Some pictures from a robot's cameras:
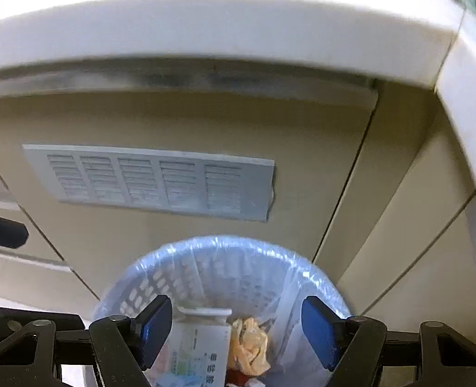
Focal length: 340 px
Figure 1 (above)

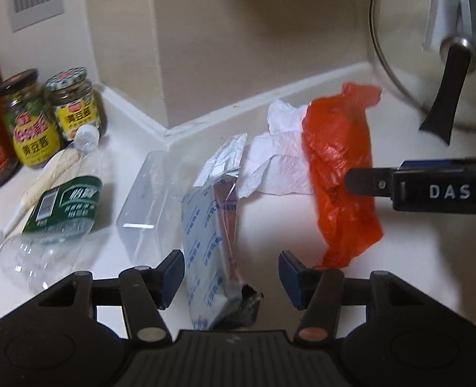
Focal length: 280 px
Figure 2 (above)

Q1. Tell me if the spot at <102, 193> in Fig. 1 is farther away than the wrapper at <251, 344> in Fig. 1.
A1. no

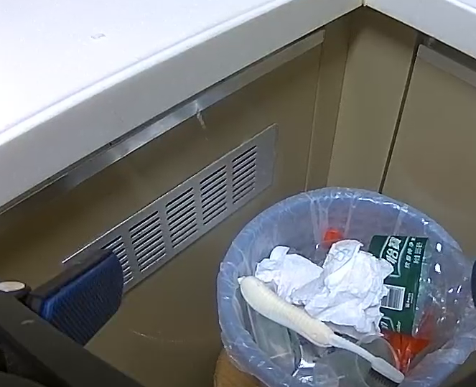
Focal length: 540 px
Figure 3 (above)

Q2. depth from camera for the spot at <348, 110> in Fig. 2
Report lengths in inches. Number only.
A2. 8.4

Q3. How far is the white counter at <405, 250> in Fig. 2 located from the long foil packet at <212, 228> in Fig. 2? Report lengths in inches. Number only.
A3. 7.1

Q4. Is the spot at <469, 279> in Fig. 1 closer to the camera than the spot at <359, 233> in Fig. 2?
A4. yes

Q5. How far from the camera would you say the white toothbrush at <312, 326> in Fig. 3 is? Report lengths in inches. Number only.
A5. 17.7

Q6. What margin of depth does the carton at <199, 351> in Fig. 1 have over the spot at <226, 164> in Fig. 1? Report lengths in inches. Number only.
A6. 4.0

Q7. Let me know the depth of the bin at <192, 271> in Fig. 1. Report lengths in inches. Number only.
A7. 13.7

